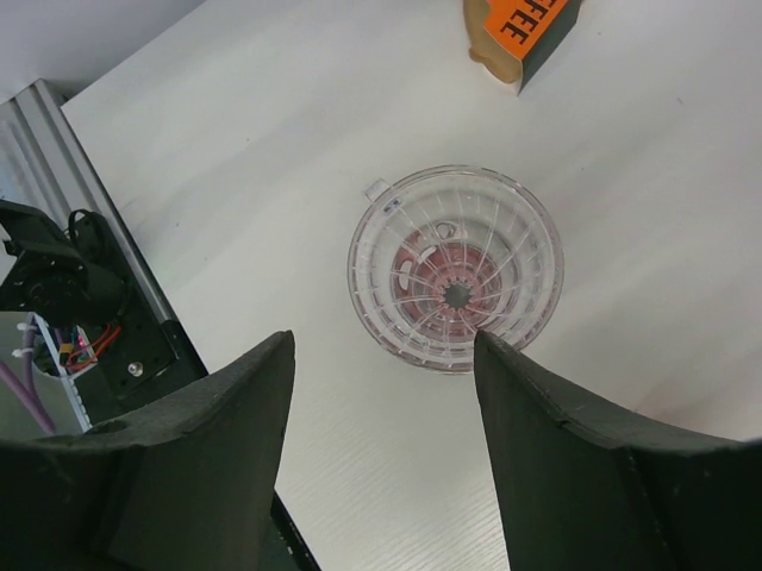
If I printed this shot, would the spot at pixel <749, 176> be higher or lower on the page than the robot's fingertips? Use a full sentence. In the shot, the spot at pixel <749, 176> appears higher than the robot's fingertips.
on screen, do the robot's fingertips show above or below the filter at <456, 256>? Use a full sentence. In the image, the robot's fingertips are below the filter at <456, 256>.
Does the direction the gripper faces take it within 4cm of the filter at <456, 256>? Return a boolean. false
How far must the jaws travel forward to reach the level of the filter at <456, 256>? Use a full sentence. Measured along the approach axis, the fingertips are short of the filter at <456, 256> by 11.3cm.
